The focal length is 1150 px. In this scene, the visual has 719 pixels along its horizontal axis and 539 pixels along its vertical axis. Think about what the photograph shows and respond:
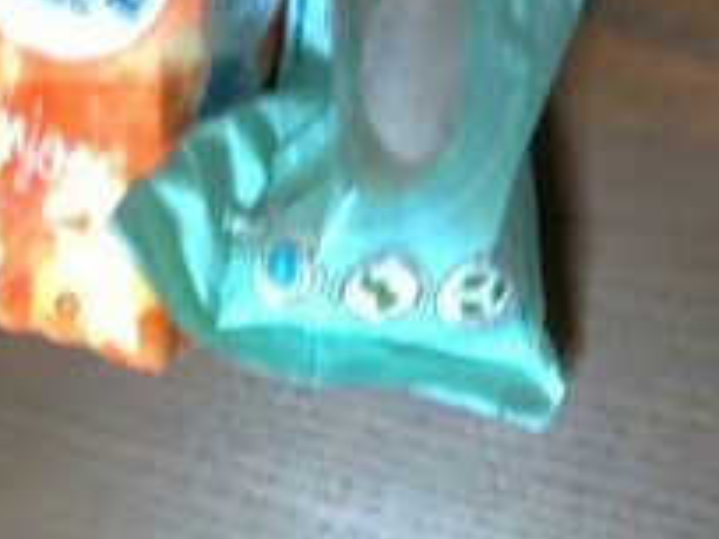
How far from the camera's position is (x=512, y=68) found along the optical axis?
0.529ft

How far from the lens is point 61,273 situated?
0.185 meters

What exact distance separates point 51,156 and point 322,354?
53 millimetres

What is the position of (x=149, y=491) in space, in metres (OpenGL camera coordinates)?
(-0.042, -0.044, -0.225)

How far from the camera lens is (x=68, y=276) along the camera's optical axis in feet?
0.608

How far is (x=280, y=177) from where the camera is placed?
175 mm

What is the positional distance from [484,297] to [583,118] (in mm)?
43

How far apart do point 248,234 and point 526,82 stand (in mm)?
46

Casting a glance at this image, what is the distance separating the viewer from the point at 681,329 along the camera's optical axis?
195 mm

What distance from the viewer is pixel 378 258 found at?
159mm

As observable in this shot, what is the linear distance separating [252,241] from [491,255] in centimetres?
3.5

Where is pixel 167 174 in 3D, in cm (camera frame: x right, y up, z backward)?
(-2.9, 1.4, -16.8)

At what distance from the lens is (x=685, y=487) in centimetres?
20.0

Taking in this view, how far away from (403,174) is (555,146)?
0.152ft

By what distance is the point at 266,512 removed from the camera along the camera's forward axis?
0.721 feet

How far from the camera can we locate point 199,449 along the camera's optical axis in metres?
0.221

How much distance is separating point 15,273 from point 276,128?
0.051 m

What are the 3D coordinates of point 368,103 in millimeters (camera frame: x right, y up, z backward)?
(1, 23, -156)
